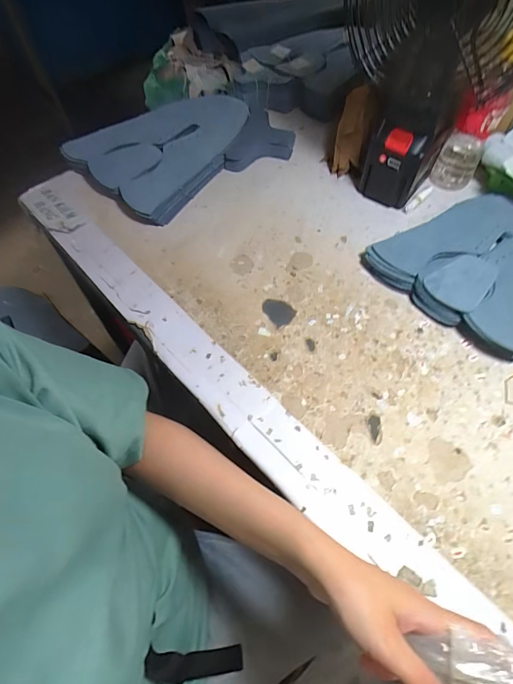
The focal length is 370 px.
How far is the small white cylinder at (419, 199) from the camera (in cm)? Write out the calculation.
Edges: (431, 185), (405, 213)
True size ≈ 5.7 cm
Size in the image = √((431 - 405)² + (213 - 185)²) = 38 px
Distance = focal length · true size / size in the image = 370 · 5.7 / 38 = 55.5 cm
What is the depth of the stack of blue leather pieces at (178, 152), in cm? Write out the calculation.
Edges: (60, 149), (293, 134)
True size ≈ 38.1 cm
Size in the image = √((293 - 60)² + (149 - 134)²) = 233 px
Distance = focal length · true size / size in the image = 370 · 38.1 / 233 = 60.5 cm
